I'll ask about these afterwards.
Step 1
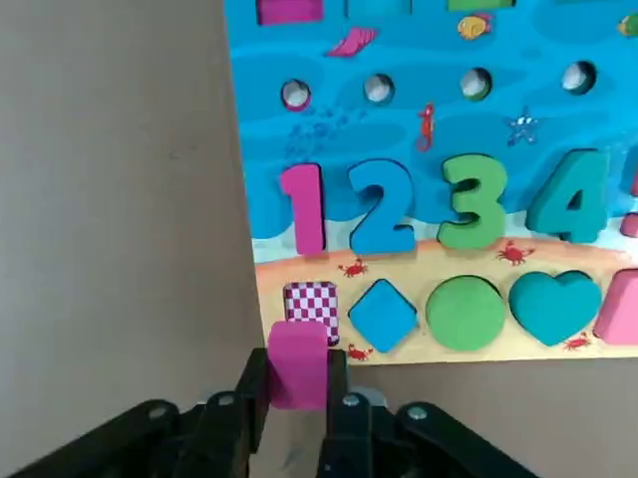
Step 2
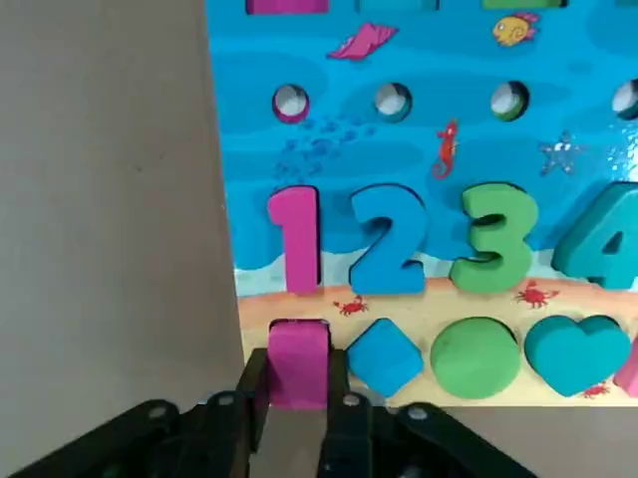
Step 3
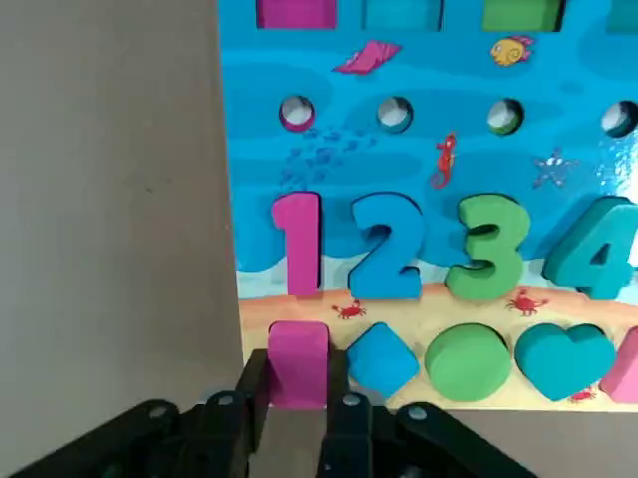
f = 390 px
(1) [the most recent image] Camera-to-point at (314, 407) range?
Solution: Around 14.6 cm.
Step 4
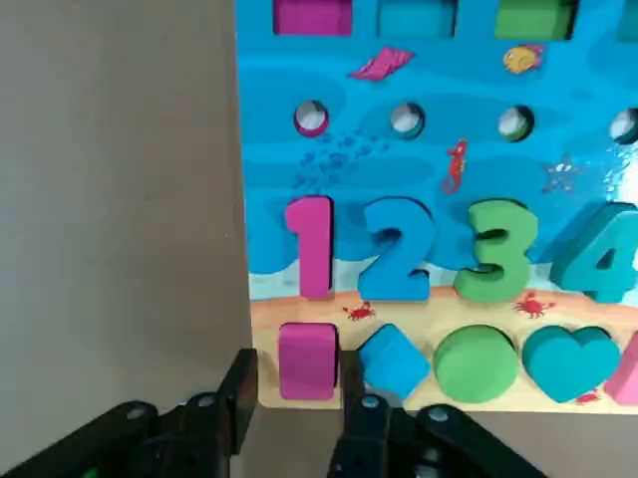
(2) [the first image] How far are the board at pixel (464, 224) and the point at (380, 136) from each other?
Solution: Around 5.0 cm.
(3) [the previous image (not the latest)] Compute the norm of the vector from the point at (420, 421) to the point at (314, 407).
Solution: Around 5.8 cm.
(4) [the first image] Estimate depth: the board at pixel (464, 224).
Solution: Around 16.0 cm.
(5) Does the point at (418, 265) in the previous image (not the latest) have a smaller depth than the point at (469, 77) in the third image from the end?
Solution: No.
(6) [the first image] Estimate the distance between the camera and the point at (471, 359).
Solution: Around 18.0 cm.
